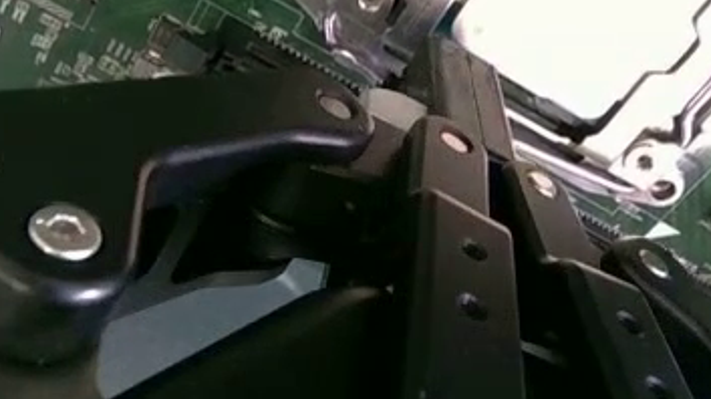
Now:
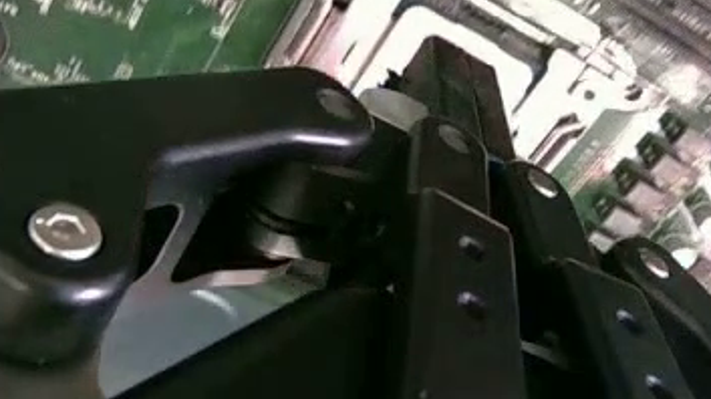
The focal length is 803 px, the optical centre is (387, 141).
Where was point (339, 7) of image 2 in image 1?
out of view
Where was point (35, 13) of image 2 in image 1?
out of view
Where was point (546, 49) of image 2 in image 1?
out of view
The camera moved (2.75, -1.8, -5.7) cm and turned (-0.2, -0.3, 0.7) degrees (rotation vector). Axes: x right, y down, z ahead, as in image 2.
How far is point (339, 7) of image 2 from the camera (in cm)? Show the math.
In image 1: out of view, so can't triangulate
Depth by eye ≈ 20.0 cm
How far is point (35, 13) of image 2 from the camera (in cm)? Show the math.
In image 1: out of view, so can't triangulate
Depth by eye ≈ 20.7 cm
